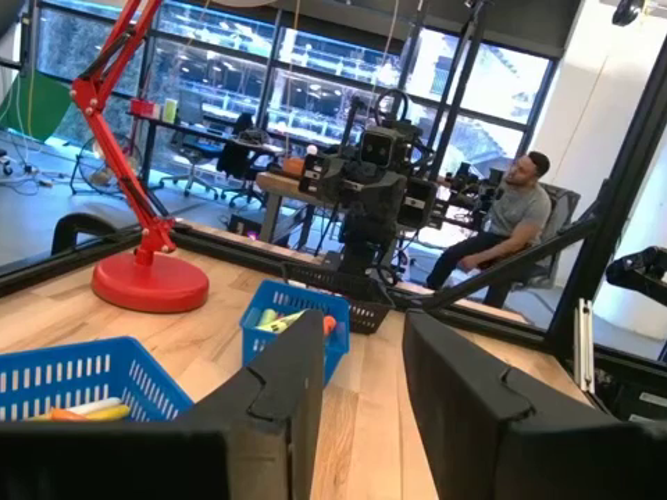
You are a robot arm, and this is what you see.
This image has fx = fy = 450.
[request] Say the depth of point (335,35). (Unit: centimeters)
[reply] about 384.0 cm
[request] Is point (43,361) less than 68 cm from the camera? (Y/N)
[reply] Y
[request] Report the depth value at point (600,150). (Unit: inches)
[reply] about 146.4 in
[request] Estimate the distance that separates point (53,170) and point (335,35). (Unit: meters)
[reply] about 2.733 m
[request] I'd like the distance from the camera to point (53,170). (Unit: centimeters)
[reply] about 390.7 cm
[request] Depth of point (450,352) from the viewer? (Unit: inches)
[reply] about 3.2 in
